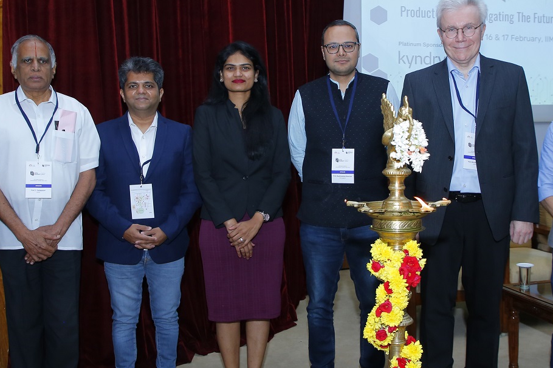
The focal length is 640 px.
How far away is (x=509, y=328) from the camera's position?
340 cm

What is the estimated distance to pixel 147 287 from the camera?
3.58 meters

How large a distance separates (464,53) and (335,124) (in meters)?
0.60

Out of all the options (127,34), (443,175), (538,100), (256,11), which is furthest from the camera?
(538,100)

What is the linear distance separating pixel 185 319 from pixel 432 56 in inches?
104

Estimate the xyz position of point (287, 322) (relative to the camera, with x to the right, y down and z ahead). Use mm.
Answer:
(77, 946, 4340)

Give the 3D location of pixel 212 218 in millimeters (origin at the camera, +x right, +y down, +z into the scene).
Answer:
(-271, 150, 2721)

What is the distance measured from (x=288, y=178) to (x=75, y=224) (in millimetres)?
946

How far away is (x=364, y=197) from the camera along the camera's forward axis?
109 inches

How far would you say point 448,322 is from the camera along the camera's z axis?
106 inches

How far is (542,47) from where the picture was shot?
203 inches

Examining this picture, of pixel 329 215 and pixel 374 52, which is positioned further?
pixel 374 52

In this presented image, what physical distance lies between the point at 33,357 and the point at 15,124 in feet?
3.22

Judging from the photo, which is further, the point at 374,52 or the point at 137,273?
the point at 374,52

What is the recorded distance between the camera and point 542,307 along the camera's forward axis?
3266mm

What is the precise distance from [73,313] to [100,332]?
68cm

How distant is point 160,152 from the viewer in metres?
2.83

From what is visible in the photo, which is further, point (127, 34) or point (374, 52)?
point (374, 52)

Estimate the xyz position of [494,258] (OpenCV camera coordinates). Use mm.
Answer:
(892, 305, 2613)

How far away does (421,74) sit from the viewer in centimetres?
265

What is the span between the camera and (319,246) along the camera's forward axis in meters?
2.83

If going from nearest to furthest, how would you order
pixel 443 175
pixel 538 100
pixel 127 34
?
pixel 443 175 → pixel 127 34 → pixel 538 100

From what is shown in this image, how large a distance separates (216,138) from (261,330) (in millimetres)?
885
